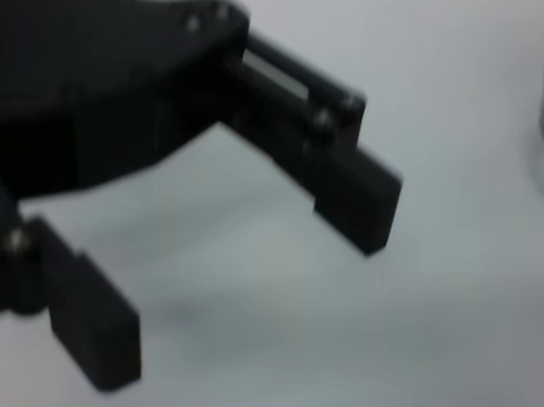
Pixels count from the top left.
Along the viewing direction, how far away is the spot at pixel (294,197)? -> 32.2 cm
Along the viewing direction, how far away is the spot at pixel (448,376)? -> 25.0 cm
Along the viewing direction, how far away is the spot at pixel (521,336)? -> 25.8 cm
